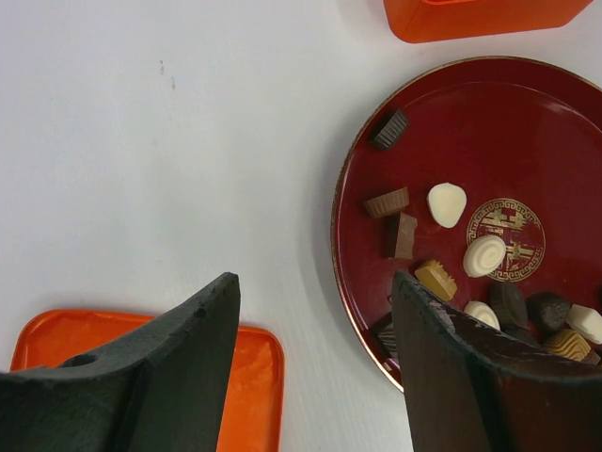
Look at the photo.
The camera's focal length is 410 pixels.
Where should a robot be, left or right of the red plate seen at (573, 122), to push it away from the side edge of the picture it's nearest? right
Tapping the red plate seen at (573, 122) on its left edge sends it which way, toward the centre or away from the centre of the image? away from the centre
